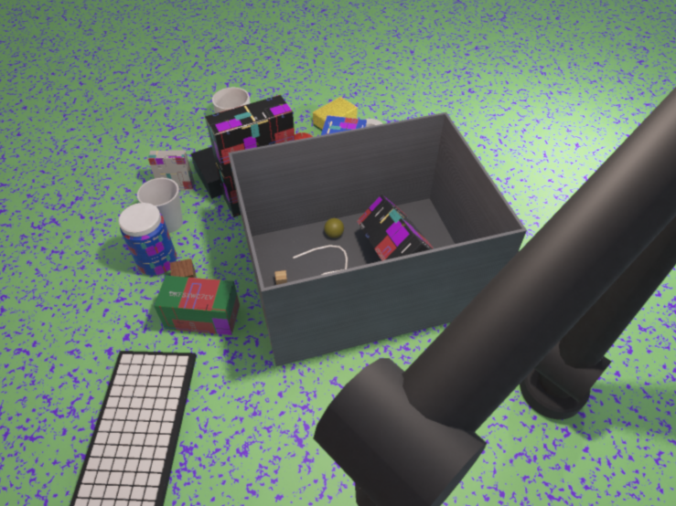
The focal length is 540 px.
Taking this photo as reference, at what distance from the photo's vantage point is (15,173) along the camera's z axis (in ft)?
3.96

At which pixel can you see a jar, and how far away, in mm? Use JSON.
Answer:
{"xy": [147, 238], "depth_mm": 943}

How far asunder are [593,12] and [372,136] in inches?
44.05

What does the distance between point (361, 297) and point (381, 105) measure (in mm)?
706

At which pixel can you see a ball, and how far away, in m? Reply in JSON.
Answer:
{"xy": [334, 227], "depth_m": 1.052}

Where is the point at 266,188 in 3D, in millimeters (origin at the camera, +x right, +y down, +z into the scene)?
(-132, -120, 998)

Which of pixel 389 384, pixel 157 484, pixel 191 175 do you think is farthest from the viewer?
pixel 191 175

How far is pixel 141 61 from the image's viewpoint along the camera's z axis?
58.91 inches

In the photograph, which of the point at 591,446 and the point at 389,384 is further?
the point at 591,446

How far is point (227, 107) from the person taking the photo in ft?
4.28

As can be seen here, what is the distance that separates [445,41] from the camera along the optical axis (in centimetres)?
155.4

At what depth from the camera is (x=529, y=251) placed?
0.36 m

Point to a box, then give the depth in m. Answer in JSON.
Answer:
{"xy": [172, 167], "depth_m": 1.119}

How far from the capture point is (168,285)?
0.92m

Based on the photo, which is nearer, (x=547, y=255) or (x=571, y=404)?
(x=547, y=255)

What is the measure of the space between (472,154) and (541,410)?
425 millimetres

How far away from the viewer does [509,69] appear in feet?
4.79

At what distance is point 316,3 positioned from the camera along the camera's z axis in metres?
1.70

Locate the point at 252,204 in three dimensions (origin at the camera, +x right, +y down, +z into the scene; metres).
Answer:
(-0.163, -0.093, 1.017)

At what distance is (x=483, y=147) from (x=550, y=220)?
936 millimetres
